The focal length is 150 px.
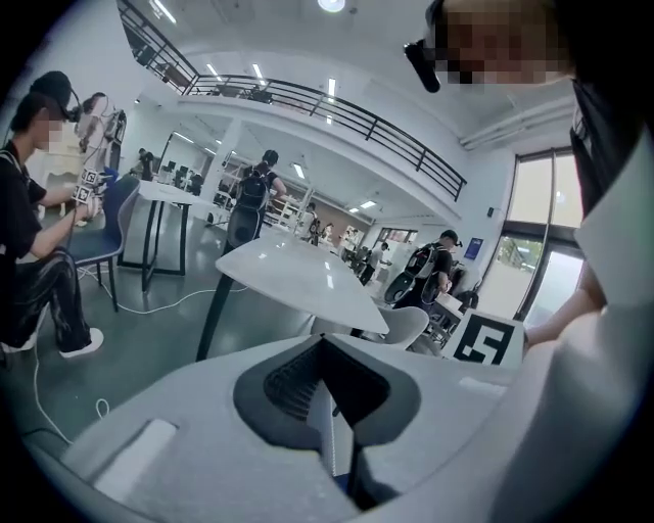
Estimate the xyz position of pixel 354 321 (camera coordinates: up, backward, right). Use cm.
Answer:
(-20.0, -46.4, 9.6)

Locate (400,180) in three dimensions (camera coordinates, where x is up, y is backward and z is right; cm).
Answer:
(163.9, -282.4, 159.5)

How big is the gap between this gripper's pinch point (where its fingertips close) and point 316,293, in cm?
43.6

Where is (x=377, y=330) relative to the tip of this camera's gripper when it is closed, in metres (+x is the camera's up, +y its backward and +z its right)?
(-0.187, -0.360, 0.172)

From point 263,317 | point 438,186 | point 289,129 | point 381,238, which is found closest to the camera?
point 263,317

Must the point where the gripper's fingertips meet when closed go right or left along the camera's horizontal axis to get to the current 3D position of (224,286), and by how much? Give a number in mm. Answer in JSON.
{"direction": "left", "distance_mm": 351}

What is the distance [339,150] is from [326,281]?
2.984 metres

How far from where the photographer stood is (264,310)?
4.646 feet

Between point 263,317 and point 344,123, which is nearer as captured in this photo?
point 263,317

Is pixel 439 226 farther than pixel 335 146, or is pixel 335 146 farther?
pixel 439 226

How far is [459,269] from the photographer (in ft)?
7.853

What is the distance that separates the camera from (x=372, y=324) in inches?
19.49

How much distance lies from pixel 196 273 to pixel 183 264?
0.249 metres

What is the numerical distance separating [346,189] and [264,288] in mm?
5016

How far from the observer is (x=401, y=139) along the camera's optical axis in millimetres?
2726

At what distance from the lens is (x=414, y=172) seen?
272.3 centimetres

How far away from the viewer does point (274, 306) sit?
1.544m

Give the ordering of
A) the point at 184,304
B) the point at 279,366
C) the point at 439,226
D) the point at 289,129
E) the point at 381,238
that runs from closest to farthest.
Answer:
the point at 279,366 → the point at 184,304 → the point at 289,129 → the point at 439,226 → the point at 381,238

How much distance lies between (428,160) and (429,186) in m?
0.750

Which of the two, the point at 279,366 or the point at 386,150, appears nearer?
the point at 279,366

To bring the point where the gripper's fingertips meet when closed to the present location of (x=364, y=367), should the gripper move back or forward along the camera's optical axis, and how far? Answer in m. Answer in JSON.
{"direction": "back", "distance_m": 0.043}

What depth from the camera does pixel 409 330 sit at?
27.59 inches

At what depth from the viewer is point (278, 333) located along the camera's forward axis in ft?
3.983

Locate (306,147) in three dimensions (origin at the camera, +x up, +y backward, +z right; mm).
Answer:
(2618, -3156, -415)

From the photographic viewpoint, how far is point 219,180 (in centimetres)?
271.8

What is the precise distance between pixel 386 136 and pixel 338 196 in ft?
7.832

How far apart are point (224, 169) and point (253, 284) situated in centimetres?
360.2
